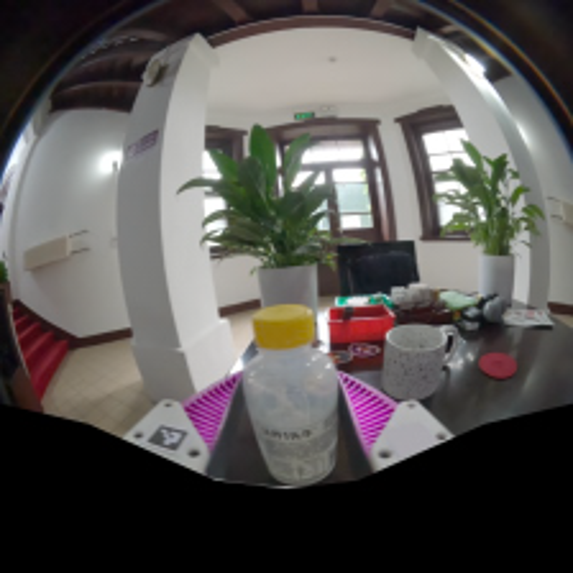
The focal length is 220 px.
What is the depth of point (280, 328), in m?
0.124
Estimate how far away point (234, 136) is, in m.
3.032
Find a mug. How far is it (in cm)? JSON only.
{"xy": [415, 354], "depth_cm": 22.1}
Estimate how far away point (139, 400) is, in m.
1.233
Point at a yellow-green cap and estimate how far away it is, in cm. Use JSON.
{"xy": [282, 326], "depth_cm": 12.3}
